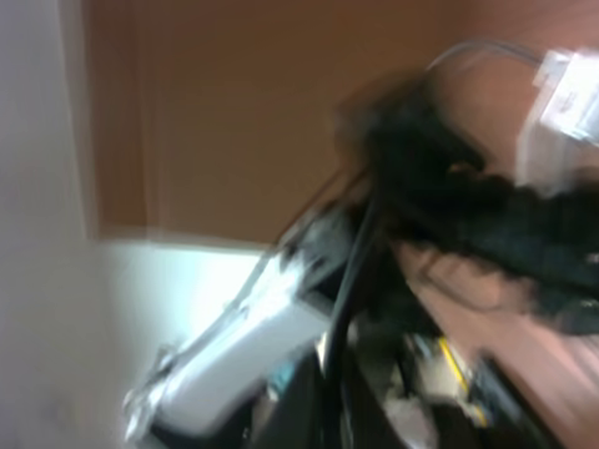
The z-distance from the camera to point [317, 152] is 88.7cm.
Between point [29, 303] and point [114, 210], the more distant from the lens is point [29, 303].
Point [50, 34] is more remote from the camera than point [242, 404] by 112.5cm.
